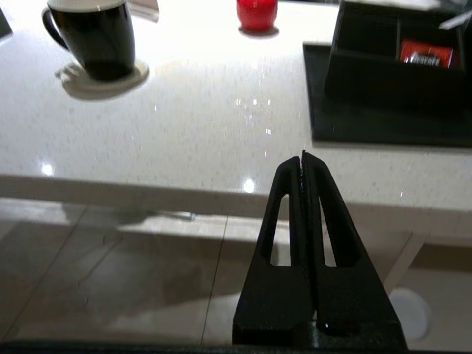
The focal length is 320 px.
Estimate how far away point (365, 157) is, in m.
0.322
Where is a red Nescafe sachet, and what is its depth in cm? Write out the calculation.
Pixel: (419, 53)
Opposite edges: (401, 50), (452, 58)
Apparent span = sqrt((452 - 401)^2 + (58 - 50)^2) = 52 px
Actual span ≈ 6.3 cm
Distance = focal length * actual span / apparent span = 320 * 6.3 / 52 = 38.8 cm
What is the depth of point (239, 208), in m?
0.302
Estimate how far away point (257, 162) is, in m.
0.315
